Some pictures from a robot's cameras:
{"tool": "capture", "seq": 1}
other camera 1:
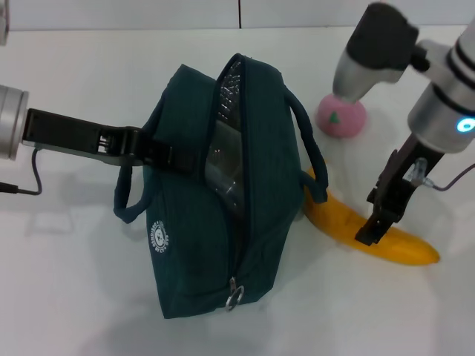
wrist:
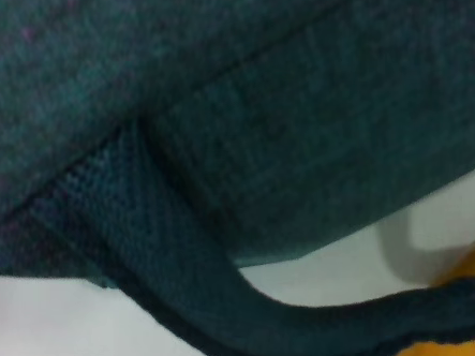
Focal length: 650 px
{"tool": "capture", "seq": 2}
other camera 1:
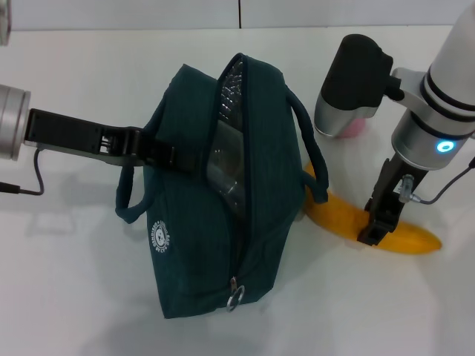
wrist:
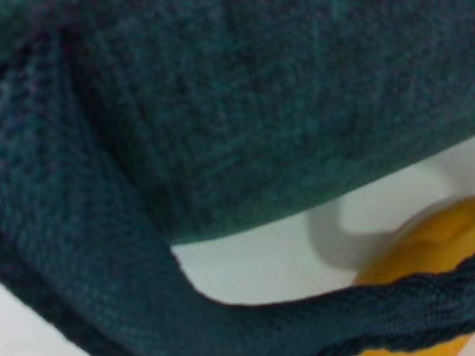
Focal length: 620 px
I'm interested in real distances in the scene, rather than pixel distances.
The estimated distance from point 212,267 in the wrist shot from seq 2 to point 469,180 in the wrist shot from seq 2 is 10cm.
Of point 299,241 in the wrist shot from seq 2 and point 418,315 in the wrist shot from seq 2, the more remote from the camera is point 299,241 in the wrist shot from seq 2.
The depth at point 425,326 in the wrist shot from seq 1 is 16cm.
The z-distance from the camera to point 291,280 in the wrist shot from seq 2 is 22cm.
